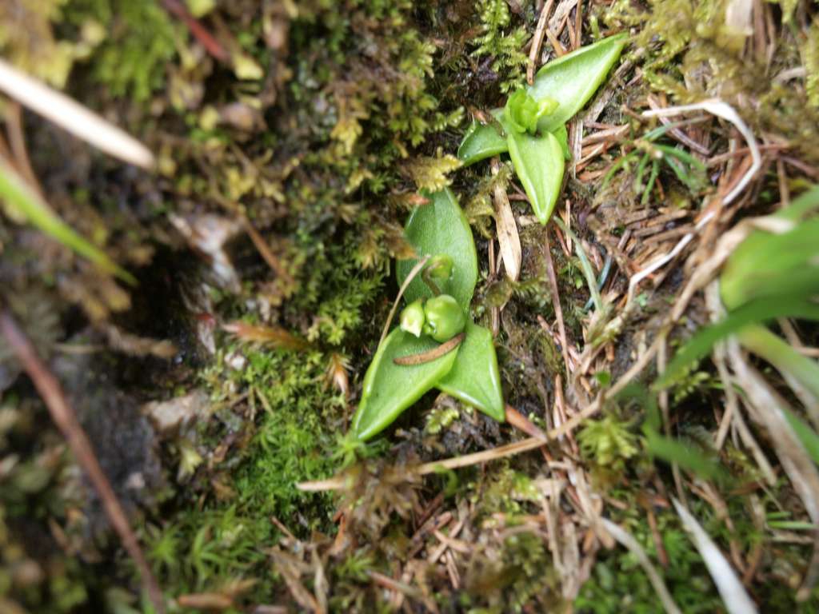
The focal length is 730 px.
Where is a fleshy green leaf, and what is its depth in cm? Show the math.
Position in the image: (437, 241)
Endpoints: (437, 192), (465, 309)
Size in the image = √((465 - 437)² + (309 - 192)²) = 120 px
Actual size ≈ 2.3 cm
Distance from the camera = focal length · actual size / size in the image = 730 · 2.3 / 120 = 14.0 cm
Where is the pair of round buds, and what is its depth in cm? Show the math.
Position in the image: (435, 307)
Endpoints: (431, 336), (442, 253)
Size in the image = √((442 - 431)² + (336 - 253)²) = 84 px
Actual size ≈ 1.5 cm
Distance from the camera = focal length · actual size / size in the image = 730 · 1.5 / 84 = 13.0 cm
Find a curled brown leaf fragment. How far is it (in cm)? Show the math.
Position in the image: (431, 352)
Endpoints: (396, 364), (463, 340)
Size in the image = √((463 - 396)² + (364 - 340)²) = 71 px
Actual size ≈ 1.3 cm
Distance from the camera = focal length · actual size / size in the image = 730 · 1.3 / 71 = 13.4 cm
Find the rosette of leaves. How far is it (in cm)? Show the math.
Position in the image: (421, 350)
Endpoints: (380, 432), (453, 196)
Size in the image = √((453 - 380)² + (432 - 196)²) = 247 px
Actual size ≈ 4.5 cm
Distance from the camera = focal length · actual size / size in the image = 730 · 4.5 / 247 = 13.3 cm
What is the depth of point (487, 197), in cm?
14.3
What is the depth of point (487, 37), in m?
0.142
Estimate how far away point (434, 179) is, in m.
0.131
